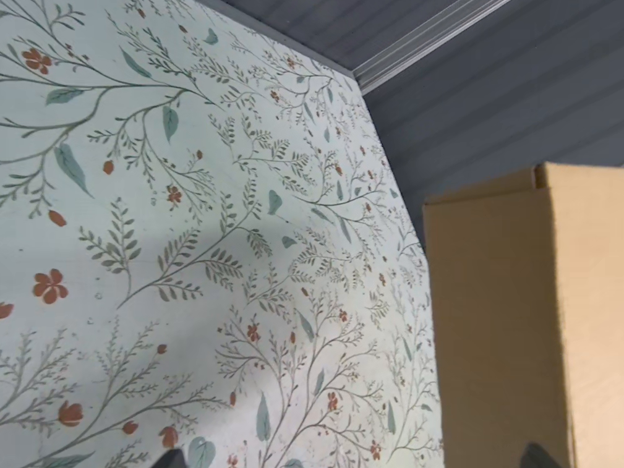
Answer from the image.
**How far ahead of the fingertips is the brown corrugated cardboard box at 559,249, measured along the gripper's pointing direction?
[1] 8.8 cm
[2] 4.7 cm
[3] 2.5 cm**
2

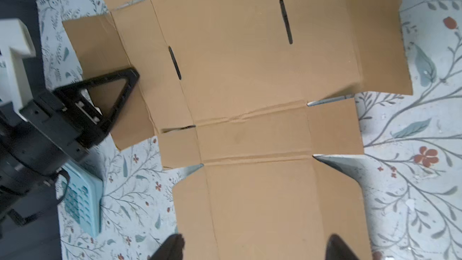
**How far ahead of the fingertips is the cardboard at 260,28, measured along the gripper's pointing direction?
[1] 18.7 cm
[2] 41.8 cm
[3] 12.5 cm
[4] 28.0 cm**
1

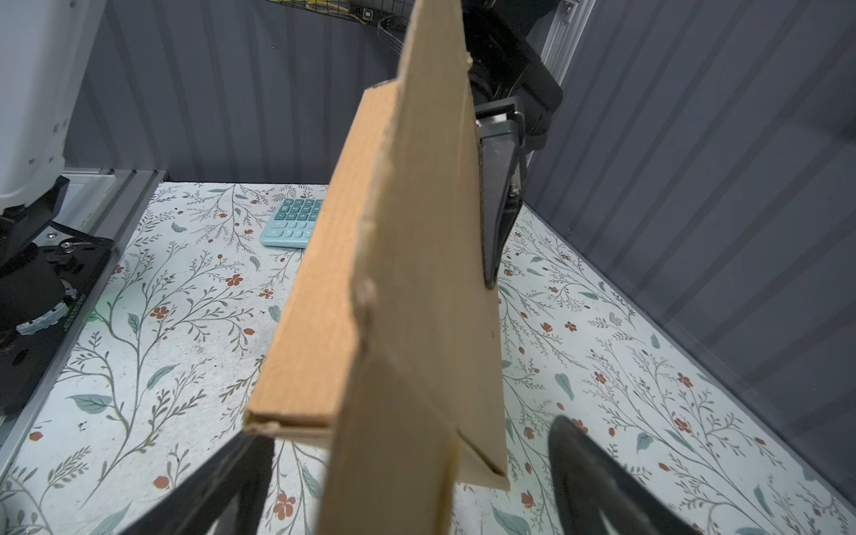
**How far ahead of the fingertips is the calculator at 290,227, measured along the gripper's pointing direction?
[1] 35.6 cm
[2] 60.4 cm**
1

